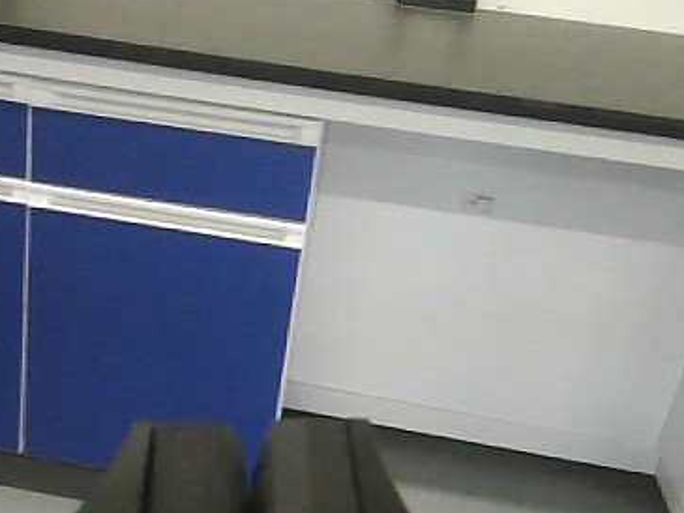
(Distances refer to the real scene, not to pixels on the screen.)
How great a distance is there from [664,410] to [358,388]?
1.774 feet

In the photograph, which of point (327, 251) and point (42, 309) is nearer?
point (42, 309)

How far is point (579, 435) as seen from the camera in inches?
69.27

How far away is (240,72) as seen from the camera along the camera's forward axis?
1.136 metres

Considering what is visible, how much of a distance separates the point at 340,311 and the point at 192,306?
17.45 inches

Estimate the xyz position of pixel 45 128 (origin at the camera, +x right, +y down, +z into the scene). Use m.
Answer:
(-0.395, -0.172, 1.207)

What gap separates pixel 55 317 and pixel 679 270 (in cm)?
102.2

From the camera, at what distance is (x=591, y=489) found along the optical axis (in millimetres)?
1762

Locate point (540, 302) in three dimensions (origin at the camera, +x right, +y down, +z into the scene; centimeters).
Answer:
(34.4, 8.0, 165.7)

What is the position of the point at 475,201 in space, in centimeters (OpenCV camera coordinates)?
(22.3, -9.3, 158.9)

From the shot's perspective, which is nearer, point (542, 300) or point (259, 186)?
point (259, 186)

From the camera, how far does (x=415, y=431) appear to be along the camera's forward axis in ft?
5.824

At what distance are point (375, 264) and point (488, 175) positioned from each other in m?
0.248

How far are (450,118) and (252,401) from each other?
507mm

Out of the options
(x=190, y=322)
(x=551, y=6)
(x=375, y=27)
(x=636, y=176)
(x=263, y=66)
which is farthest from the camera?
(x=551, y=6)

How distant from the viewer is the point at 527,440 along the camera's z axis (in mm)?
1772

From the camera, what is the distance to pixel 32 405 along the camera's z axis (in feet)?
4.544

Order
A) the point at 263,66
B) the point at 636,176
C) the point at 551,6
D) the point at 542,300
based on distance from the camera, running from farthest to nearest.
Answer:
1. the point at 551,6
2. the point at 542,300
3. the point at 636,176
4. the point at 263,66

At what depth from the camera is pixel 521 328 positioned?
66.15 inches

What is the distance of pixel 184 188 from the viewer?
1230 mm

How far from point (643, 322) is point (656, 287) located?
7.0cm

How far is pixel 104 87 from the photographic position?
1.175 m

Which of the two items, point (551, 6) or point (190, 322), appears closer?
point (190, 322)
